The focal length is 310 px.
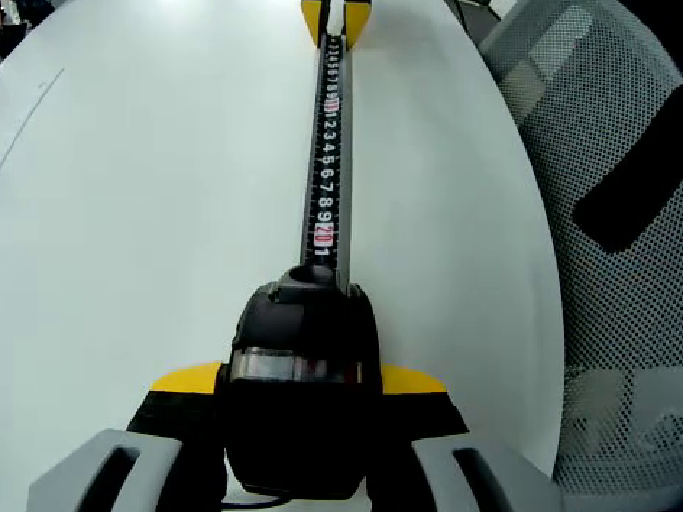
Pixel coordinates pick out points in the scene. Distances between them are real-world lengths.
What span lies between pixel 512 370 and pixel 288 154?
0.213 meters

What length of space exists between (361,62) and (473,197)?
0.529 ft

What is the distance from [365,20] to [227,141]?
169 mm

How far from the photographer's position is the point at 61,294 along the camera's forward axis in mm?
154

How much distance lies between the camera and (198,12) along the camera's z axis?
0.933ft

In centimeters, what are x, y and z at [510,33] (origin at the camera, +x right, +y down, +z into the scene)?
(18.8, -22.4, 22.2)

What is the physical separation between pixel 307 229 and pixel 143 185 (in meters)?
0.130

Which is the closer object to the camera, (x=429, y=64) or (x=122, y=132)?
(x=122, y=132)

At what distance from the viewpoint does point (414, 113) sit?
0.738 ft

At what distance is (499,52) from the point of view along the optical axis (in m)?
0.245

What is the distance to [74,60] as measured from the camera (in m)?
0.262

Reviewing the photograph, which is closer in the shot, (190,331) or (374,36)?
(190,331)

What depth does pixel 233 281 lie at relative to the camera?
175mm

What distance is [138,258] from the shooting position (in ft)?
0.562

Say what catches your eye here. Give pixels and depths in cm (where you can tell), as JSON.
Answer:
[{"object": "case", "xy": [304, 381], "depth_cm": 7.7}, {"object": "grey mesh chair", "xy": [656, 308]}]

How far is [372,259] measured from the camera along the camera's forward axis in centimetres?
18.4

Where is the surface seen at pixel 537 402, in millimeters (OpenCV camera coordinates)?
(134, 101, 157)

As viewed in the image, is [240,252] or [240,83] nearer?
[240,252]
